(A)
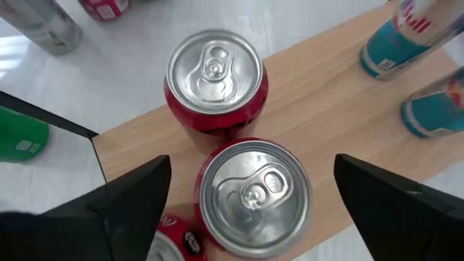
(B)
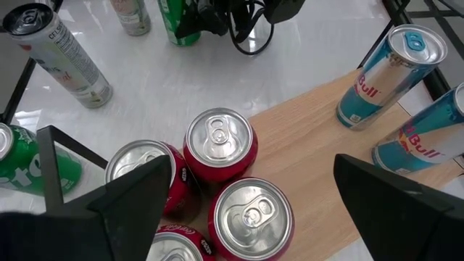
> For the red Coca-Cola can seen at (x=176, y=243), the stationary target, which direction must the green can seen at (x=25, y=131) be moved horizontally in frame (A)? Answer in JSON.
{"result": "right"}
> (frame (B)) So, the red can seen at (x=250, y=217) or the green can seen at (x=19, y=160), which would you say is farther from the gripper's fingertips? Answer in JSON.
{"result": "green can"}
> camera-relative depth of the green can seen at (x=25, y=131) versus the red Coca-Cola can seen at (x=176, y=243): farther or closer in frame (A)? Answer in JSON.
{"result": "farther"}
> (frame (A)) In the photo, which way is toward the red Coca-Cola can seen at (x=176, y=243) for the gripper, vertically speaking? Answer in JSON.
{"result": "down"}
